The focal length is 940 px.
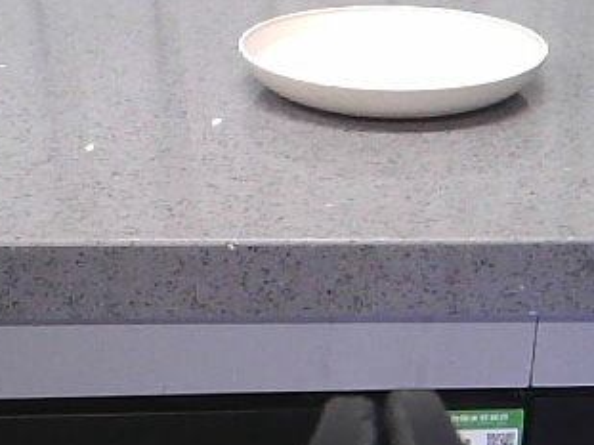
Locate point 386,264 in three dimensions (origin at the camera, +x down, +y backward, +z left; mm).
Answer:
(19, -417, -40)

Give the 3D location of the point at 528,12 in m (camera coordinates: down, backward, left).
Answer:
(-0.179, -0.792, -0.196)

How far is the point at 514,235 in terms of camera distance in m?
0.413

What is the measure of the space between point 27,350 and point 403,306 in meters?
0.175

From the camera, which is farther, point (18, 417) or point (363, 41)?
point (363, 41)

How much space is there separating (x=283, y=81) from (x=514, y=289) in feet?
0.653

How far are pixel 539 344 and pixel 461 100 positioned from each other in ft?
0.507

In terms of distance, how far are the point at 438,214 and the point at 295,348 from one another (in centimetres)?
9.2

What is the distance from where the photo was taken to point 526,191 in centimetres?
45.6

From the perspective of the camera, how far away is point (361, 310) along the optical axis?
0.428 meters

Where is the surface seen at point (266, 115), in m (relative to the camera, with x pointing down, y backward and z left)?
(-0.063, -0.563, 0.018)

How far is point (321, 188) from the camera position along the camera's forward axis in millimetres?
464

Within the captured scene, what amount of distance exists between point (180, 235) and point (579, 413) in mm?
215

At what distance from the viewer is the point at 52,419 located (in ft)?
1.538

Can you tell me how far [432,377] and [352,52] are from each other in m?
0.277

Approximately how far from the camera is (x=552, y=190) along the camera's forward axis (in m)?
0.458

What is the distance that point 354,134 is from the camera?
52.9 centimetres

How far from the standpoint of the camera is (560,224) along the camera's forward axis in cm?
42.2

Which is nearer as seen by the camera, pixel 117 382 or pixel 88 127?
pixel 117 382

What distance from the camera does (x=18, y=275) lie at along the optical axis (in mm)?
428

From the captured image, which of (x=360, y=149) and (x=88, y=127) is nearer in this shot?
(x=360, y=149)

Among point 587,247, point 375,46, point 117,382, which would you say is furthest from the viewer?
point 375,46

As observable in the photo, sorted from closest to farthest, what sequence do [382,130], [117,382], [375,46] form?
[117,382] → [382,130] → [375,46]
